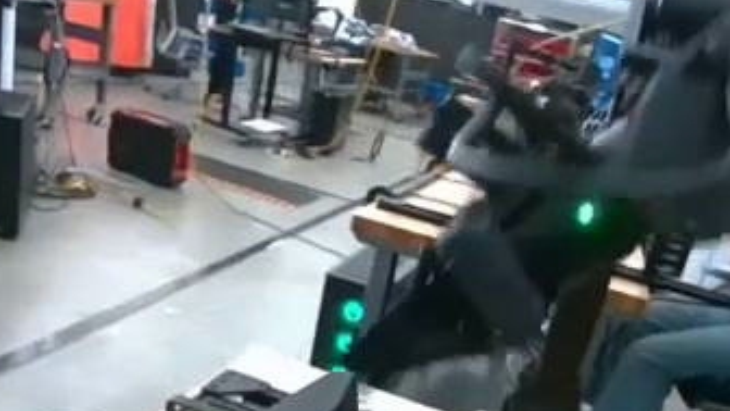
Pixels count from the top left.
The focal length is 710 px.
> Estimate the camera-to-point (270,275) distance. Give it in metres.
3.61
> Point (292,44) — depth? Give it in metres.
5.76
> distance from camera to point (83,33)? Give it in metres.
5.60
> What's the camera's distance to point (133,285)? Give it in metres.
3.24
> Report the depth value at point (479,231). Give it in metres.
0.28
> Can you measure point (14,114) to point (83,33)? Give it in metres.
2.38
